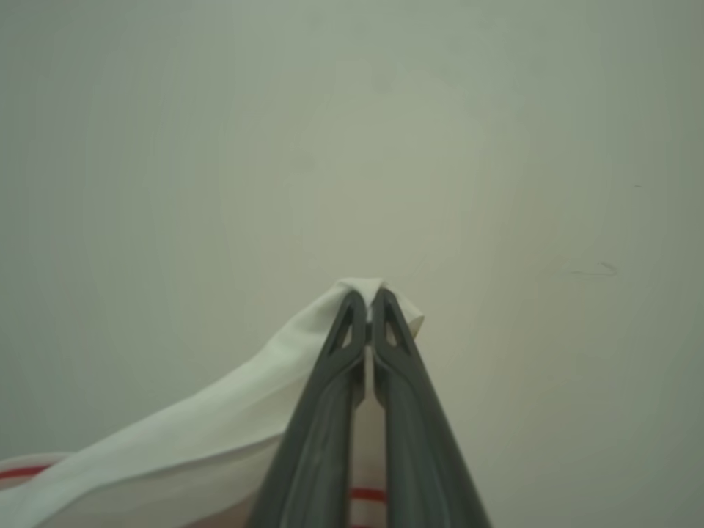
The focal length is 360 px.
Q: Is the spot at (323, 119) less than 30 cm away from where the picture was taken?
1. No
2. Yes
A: 1
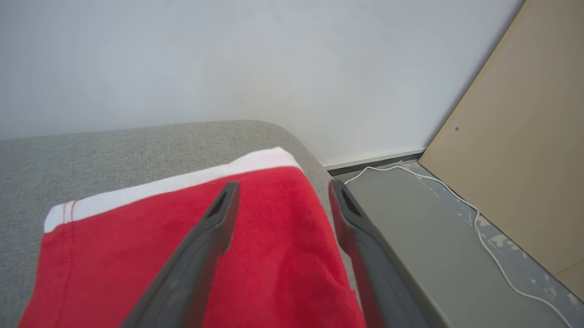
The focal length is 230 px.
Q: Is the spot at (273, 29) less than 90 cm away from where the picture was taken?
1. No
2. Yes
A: 2
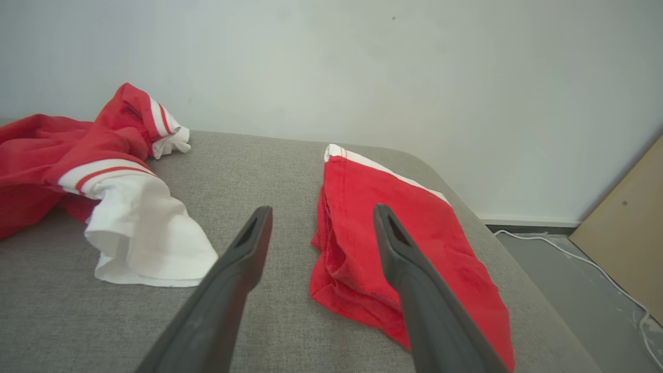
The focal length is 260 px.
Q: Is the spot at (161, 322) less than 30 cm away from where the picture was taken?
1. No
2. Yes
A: 2
